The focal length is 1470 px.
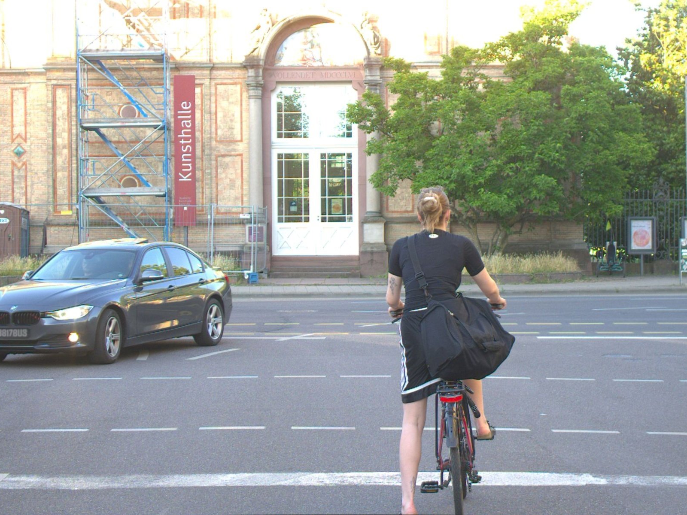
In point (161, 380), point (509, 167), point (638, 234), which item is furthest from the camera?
point (638, 234)

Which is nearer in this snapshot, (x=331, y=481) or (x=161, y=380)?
(x=331, y=481)

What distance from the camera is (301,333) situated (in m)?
22.0

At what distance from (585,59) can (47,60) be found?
1682cm

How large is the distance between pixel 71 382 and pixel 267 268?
2521 cm

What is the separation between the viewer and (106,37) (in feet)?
147

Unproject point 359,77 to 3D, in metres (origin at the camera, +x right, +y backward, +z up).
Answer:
(0.48, -44.73, 5.46)

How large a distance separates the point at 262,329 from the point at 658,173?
28.0 meters

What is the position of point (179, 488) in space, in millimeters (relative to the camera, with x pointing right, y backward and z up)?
(-997, -8947, -1398)

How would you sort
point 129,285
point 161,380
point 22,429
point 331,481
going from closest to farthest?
point 331,481 < point 22,429 < point 161,380 < point 129,285

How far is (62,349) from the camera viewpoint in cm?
1712

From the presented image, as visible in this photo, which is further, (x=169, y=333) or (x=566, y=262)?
(x=566, y=262)

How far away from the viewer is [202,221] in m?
41.4

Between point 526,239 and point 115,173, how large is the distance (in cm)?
1250

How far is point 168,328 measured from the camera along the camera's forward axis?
728 inches

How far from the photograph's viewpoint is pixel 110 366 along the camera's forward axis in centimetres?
1708

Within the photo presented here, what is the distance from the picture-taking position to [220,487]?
29.2 feet

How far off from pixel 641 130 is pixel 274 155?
35.8 feet

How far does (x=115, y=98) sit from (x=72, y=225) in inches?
160

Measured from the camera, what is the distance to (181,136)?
4301 centimetres

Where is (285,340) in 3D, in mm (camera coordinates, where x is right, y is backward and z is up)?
(-831, -20948, -1167)

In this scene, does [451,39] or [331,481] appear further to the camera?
[451,39]

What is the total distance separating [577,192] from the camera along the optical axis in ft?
146
